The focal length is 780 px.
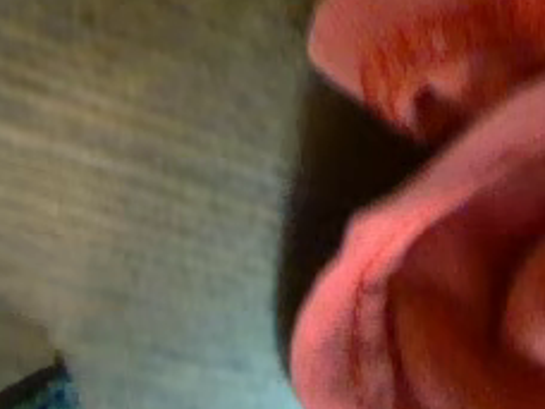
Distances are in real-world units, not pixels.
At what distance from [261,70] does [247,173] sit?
0.044 feet

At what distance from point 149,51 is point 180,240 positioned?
0.02m

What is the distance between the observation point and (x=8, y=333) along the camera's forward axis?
103mm

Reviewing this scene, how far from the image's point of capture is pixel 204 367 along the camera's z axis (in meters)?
0.11

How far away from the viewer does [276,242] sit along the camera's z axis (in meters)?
0.11

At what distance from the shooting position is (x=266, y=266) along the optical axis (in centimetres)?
10.7

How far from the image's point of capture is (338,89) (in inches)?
3.94

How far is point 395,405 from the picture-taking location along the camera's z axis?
107mm

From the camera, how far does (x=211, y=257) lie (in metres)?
0.10

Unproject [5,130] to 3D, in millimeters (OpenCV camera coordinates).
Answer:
(-29, -9, 95)

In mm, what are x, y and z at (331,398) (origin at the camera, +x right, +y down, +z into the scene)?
(8, 26, 109)

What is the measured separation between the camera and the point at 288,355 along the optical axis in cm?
11.2

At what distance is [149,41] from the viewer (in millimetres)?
94

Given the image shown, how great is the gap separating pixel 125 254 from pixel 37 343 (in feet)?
0.05

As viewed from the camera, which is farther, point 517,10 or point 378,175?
point 378,175

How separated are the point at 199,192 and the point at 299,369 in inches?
1.09

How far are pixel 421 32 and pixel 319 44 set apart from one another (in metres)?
0.01

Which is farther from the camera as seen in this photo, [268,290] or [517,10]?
[268,290]

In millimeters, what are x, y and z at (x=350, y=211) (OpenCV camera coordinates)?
(11, 1, 106)

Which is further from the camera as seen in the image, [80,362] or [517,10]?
[80,362]
